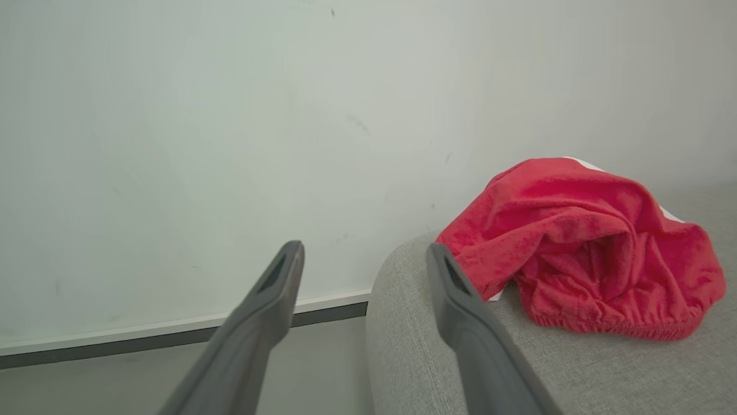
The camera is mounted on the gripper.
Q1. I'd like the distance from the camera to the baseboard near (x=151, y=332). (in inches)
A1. Somewhere near 24.9in.

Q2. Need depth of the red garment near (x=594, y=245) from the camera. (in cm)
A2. 20.3cm, roughly.

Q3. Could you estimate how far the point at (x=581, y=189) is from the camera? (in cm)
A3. It's 21.7cm away.

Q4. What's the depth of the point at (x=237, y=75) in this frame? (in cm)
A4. Maybe 48.4cm.

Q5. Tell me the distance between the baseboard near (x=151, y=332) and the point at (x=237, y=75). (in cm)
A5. ~54.8cm

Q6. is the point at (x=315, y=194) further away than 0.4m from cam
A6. Yes

